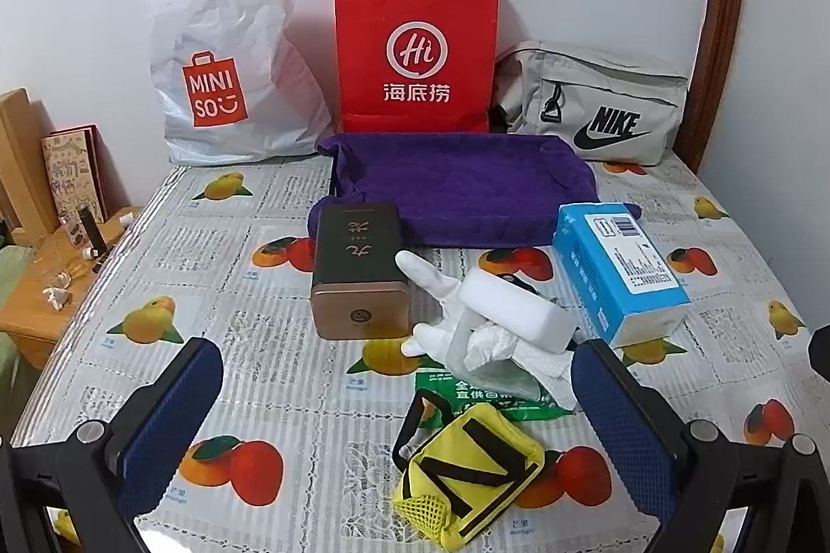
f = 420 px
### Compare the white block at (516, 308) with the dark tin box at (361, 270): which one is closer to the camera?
the white block

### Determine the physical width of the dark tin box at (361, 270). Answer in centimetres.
7.3 centimeters

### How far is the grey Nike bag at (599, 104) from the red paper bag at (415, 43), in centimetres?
30.0 centimeters

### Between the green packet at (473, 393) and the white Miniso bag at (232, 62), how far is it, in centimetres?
46.1 centimeters

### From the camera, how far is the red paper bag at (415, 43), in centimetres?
54.7 centimeters

